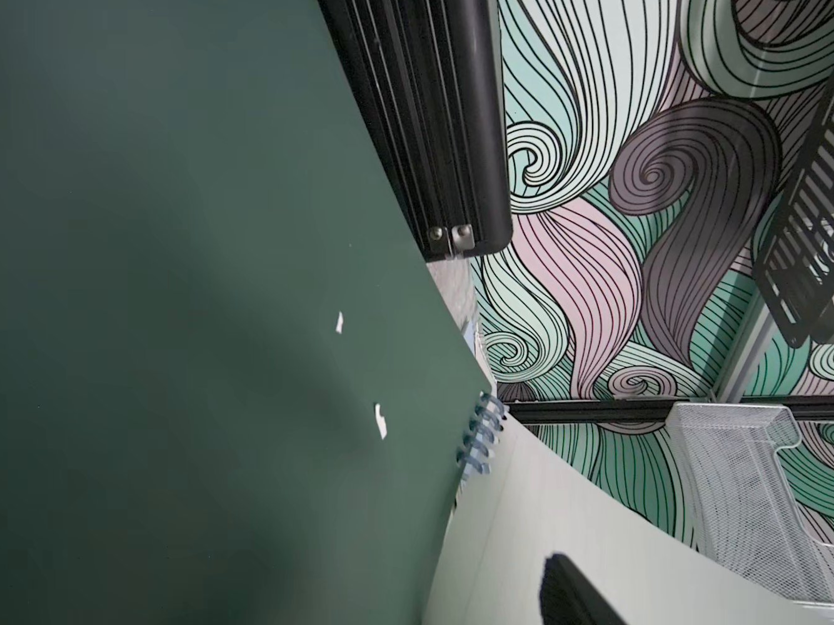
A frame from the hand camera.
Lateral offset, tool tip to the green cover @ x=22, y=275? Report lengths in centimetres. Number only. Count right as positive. -5.8
